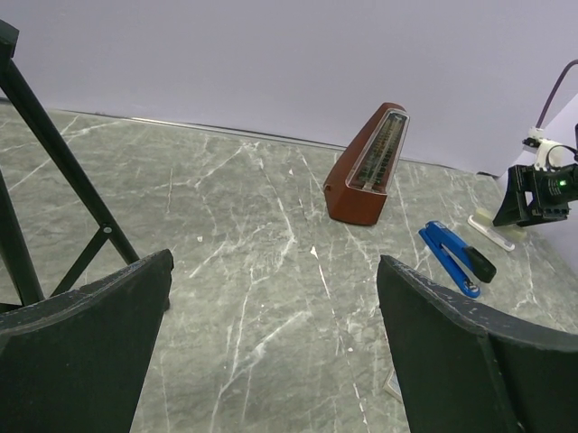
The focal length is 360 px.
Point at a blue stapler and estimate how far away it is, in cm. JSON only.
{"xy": [438, 236], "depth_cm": 64.2}
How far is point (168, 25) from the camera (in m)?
0.589
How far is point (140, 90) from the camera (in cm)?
65.7
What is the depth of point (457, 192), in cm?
83.4
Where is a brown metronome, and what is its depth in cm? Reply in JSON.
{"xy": [358, 180], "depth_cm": 59.7}
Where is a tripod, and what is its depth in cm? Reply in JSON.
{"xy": [14, 253], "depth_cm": 28.9}
